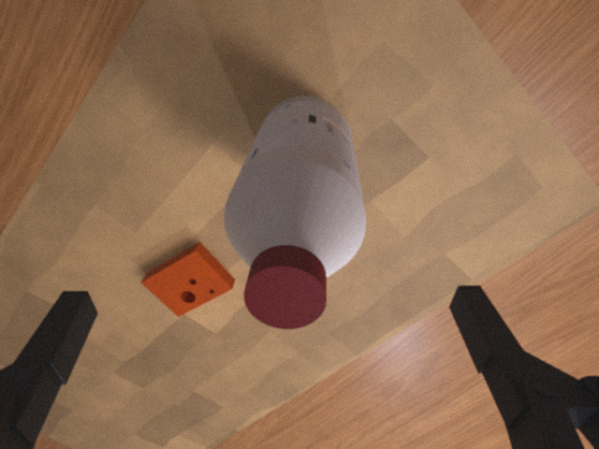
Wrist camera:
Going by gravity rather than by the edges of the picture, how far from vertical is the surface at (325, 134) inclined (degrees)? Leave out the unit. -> 0
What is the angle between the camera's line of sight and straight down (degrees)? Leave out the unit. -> 31
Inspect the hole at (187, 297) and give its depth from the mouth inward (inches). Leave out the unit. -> 0.5
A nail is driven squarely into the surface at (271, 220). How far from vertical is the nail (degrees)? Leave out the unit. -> 58
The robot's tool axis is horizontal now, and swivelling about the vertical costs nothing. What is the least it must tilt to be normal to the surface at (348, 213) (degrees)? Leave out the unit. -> 32
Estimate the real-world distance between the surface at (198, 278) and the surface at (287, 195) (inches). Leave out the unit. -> 8.2
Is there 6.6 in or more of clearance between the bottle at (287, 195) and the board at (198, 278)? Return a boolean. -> false
